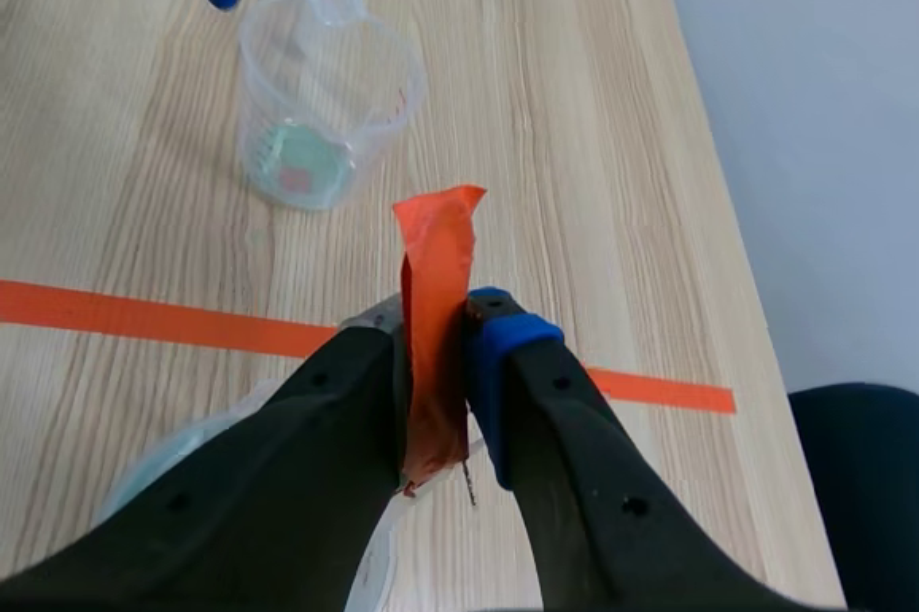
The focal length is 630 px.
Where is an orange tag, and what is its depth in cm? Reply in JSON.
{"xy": [436, 226], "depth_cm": 11.0}
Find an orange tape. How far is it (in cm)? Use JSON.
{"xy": [26, 302], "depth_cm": 27.4}
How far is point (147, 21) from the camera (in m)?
0.369
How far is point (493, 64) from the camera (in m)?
0.512
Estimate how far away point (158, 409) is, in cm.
28.1
